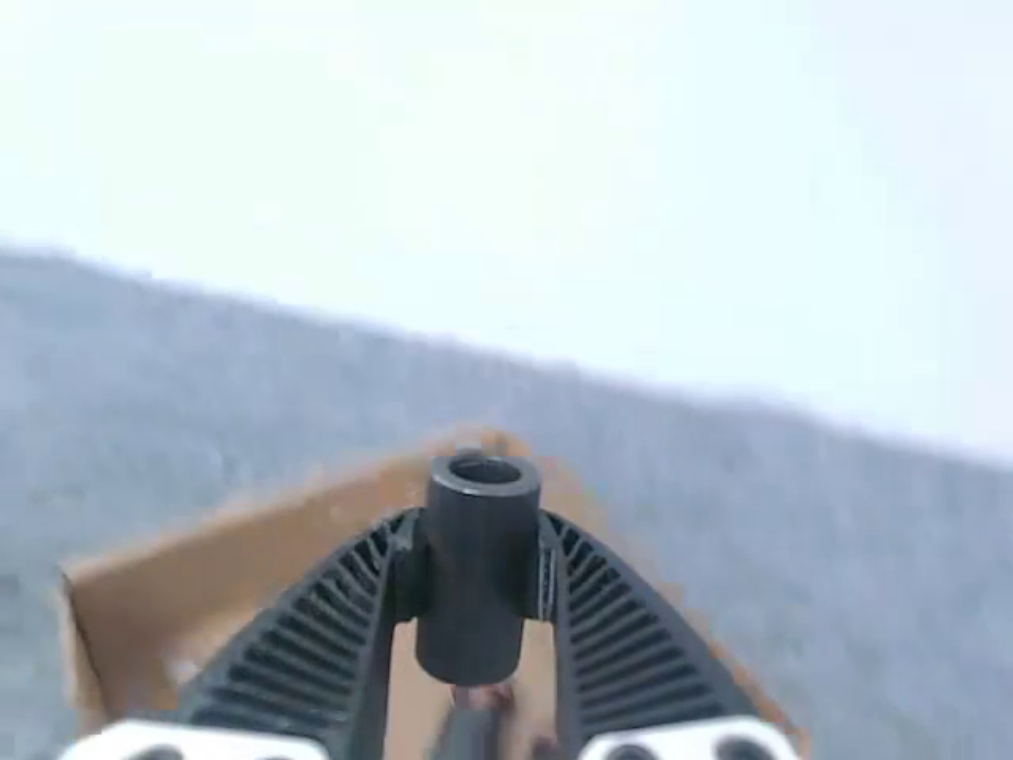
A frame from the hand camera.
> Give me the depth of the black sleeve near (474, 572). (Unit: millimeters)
112 millimeters.
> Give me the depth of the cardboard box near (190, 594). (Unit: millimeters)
216 millimeters.
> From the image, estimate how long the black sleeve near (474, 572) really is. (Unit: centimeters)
3.9 centimeters.
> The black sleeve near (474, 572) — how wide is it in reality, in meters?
0.017 meters.
